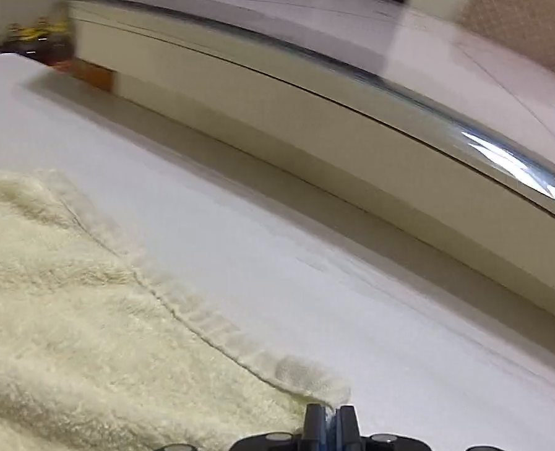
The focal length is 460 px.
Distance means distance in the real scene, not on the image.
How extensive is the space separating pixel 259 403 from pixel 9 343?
0.11 meters

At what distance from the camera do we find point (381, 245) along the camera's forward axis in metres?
0.32

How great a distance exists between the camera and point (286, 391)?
0.591 feet

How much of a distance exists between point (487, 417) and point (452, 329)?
2.53 inches

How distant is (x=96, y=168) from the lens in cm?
33.5

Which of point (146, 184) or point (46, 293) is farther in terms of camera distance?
point (146, 184)

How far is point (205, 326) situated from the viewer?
0.20 m

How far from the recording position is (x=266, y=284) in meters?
0.26

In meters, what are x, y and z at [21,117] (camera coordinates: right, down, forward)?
(-0.254, -0.117, 0.401)

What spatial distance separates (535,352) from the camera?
0.26 metres

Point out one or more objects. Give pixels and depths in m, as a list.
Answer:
- hem (226, 333): 0.203 m

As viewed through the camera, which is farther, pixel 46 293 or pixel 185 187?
pixel 185 187

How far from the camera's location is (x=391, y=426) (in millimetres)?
199

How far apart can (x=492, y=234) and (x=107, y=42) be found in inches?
13.95

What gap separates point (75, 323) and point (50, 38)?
2131 millimetres

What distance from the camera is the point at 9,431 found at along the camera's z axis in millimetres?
141

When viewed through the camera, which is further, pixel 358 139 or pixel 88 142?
pixel 88 142

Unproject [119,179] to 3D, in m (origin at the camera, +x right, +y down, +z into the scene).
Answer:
(-0.117, -0.037, 0.327)
